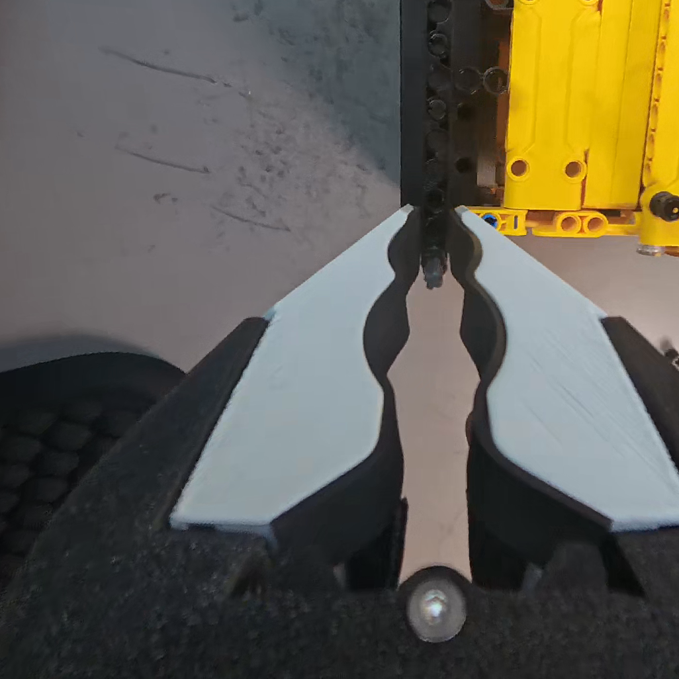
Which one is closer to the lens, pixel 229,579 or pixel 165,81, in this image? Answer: The closer one is pixel 229,579.
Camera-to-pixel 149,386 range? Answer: 26 centimeters or so.
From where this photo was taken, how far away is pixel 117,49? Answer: It's roughly 22 centimeters from the lens.
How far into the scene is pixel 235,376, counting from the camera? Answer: The depth is 9 centimeters.
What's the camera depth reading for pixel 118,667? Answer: Somewhere near 6 centimeters.
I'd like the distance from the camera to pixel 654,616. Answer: 5 centimeters, roughly.
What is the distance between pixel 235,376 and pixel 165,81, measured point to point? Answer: It's about 18 centimeters.
